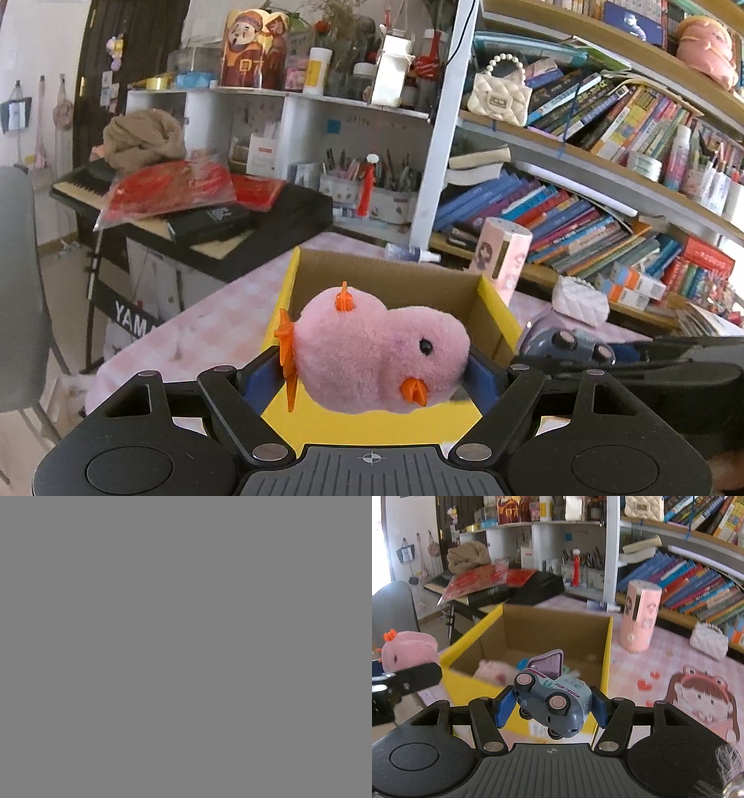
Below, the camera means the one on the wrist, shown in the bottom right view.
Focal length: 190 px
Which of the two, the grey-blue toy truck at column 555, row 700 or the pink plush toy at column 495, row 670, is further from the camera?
Comparing the pink plush toy at column 495, row 670 and the grey-blue toy truck at column 555, row 700, the more distant object is the pink plush toy.
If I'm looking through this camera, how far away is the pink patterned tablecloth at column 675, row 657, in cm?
The z-distance from the camera to the pink patterned tablecloth at column 675, row 657 is 44.5 centimetres.
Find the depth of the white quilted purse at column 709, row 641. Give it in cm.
The white quilted purse at column 709, row 641 sits 42.4 centimetres from the camera.
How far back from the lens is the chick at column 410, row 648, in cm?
From the lens, the chick at column 410, row 648 is about 12.1 centimetres away.
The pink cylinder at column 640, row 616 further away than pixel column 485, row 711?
Yes
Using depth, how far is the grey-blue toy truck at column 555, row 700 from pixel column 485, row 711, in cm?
The real-world distance between the grey-blue toy truck at column 555, row 700 and pixel column 485, row 711 is approximately 4.3 centimetres.
